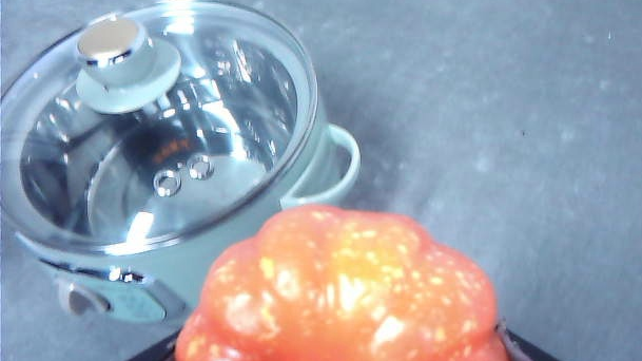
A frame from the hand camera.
What is the fingertip distance to the orange pumpkin? Use a full sentence. -> The gap between the jaw tips and the orange pumpkin is about 4.5 cm.
How much further along its pointing direction must the tool tip go to reach the level of the pot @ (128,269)? Use a full sentence. -> Along the tool axis, the pot sits beyond the tool tip by 15.6 cm.
how far left or right do the fingers have to go to be in line with the pot
Use a full sentence. -> To be in line with the pot, the fingertips should slide 13.5 cm to the left.
